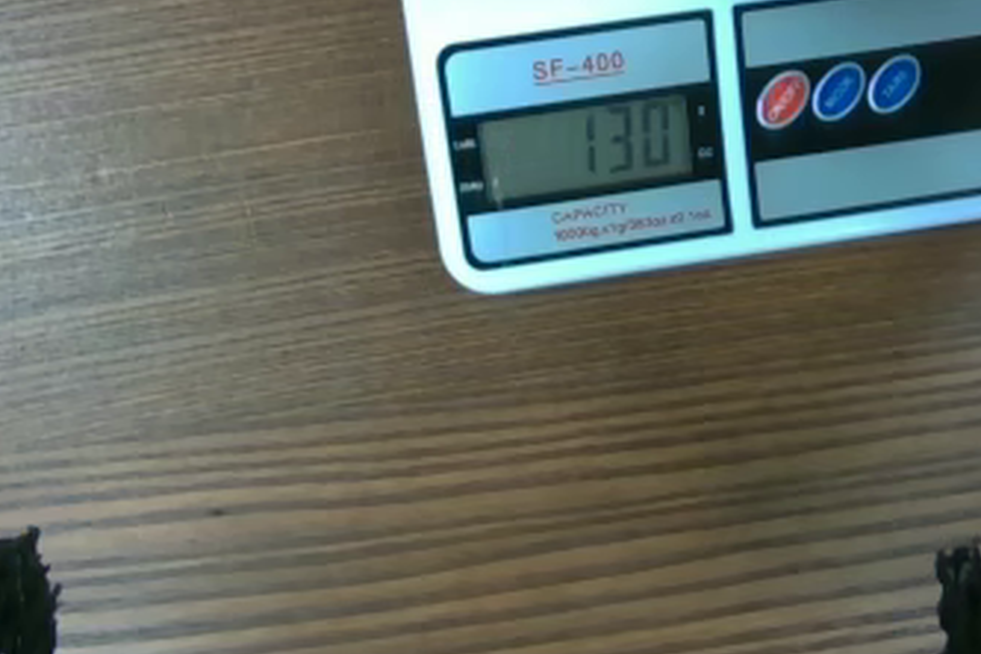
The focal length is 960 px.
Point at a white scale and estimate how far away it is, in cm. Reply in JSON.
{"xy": [729, 98], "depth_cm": 23.8}
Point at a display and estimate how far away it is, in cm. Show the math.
Pixel: (596, 145)
Endpoints: (483, 165), (687, 133)
Span in pixels = √((687 − 483)² + (165 − 133)²) = 206 px
Physical span ≈ 5.1 cm
Depth = focal length × physical span / span in pixels = 960 × 5.1 / 206 = 23.8 cm
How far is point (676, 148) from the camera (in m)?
0.24
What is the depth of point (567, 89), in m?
0.23
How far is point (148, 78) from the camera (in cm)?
24.9
